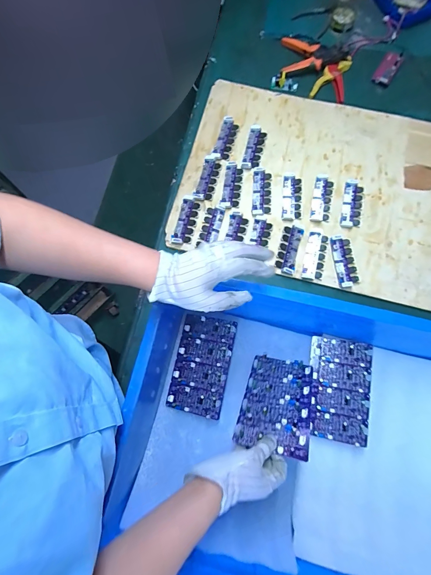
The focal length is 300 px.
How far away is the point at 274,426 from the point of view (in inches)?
19.05

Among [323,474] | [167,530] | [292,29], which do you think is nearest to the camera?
[167,530]

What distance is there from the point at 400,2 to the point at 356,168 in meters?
0.623

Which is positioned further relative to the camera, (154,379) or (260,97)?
(260,97)

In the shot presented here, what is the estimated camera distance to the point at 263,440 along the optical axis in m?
0.454

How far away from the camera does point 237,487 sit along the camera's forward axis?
395mm

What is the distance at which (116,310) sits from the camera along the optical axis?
4.577 feet

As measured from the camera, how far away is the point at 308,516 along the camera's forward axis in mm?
540

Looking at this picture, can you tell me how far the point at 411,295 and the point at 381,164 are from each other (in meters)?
0.345

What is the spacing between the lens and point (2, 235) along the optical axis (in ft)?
1.053

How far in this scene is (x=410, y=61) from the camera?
875 mm

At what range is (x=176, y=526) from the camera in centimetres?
35.1

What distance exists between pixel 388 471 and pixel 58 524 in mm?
594

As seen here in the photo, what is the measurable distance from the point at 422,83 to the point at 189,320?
36.96 inches

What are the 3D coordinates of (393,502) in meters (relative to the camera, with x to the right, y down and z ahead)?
(0.326, 0.393, 0.555)

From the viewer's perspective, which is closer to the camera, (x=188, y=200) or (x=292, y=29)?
(x=188, y=200)

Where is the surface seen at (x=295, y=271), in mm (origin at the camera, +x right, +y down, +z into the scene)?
(185, -36, 700)

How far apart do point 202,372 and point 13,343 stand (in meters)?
0.412

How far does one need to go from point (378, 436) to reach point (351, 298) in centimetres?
28.0

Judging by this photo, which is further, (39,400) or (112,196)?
(112,196)

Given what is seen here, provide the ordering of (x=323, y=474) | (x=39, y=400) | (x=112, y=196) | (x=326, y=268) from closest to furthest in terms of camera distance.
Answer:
(x=39, y=400)
(x=323, y=474)
(x=326, y=268)
(x=112, y=196)

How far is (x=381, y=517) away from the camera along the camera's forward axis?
0.542 m

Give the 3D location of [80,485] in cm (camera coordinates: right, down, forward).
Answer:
(-11.4, 16.8, 25.7)
